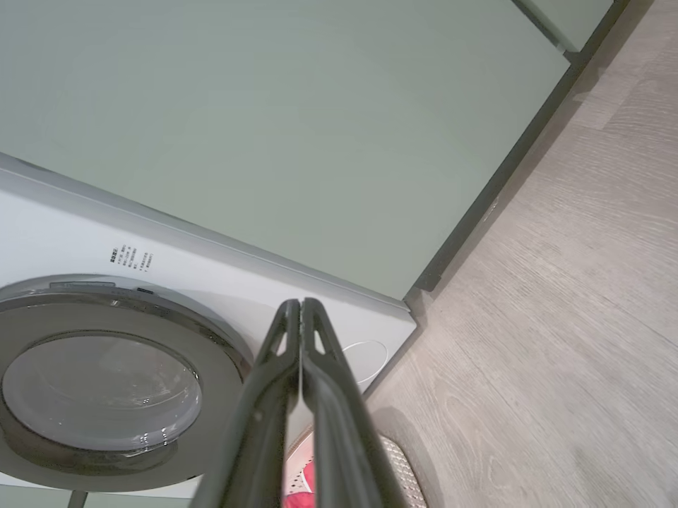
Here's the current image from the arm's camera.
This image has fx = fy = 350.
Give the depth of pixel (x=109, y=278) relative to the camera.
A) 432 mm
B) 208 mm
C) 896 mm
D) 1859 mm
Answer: A)
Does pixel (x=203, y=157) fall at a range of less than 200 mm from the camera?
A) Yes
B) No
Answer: B)
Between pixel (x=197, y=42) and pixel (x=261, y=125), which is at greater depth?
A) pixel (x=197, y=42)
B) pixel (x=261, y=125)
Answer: B)
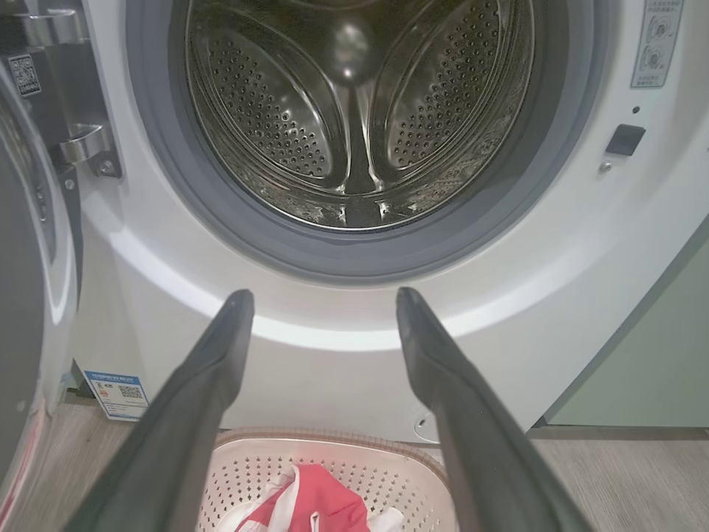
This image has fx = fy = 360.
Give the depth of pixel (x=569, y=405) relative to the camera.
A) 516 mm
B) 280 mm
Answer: A)
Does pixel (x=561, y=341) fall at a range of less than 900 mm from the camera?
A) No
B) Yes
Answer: B)
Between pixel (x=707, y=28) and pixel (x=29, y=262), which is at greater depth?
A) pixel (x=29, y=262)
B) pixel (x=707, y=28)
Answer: B)
